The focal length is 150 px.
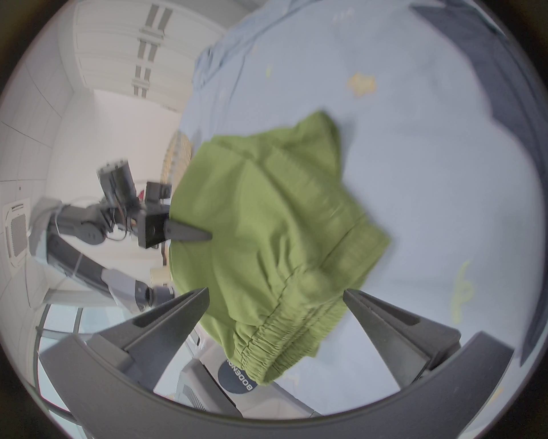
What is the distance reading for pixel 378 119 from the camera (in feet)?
0.352

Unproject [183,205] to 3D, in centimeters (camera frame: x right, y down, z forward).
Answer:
(-13.4, -2.2, 20.1)

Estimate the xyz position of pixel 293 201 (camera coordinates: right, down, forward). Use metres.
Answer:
(0.020, -0.018, 0.140)

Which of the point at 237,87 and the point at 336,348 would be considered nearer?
the point at 336,348

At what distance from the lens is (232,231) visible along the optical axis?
19.2 cm

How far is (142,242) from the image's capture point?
16.6 cm

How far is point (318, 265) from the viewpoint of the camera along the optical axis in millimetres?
130

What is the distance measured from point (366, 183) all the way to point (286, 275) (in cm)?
11.6

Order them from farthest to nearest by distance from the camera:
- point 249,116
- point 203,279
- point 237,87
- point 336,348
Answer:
point 237,87 → point 249,116 → point 203,279 → point 336,348

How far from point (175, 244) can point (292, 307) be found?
19.4 cm

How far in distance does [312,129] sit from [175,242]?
24.4 centimetres

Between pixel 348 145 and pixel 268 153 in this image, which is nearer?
pixel 348 145

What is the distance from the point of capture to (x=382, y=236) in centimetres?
10.8

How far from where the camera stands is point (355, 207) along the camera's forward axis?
0.122 metres

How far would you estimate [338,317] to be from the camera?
12.5 centimetres

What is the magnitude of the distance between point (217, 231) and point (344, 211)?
16.2 centimetres

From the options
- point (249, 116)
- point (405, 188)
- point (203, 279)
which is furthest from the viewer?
point (249, 116)

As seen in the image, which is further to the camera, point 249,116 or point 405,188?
point 249,116

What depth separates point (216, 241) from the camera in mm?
200

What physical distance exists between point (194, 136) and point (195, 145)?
8.1 centimetres

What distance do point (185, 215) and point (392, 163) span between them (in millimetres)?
259

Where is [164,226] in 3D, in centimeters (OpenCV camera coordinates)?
(-16.6, 1.1, 19.5)

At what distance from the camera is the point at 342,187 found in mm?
132
